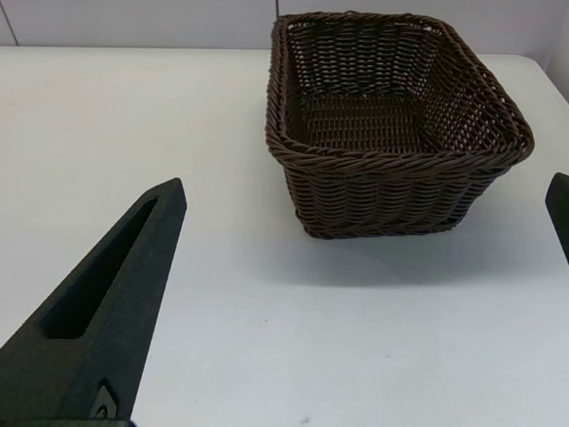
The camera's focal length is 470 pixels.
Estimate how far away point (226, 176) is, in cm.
46.0
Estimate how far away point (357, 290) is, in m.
0.35
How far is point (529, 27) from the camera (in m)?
0.69
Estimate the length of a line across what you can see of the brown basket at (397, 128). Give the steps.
Physical span ≈ 19.4 cm
Opposite edges: (266, 125), (527, 125)
Span in the image = 527 − 266 = 261 px
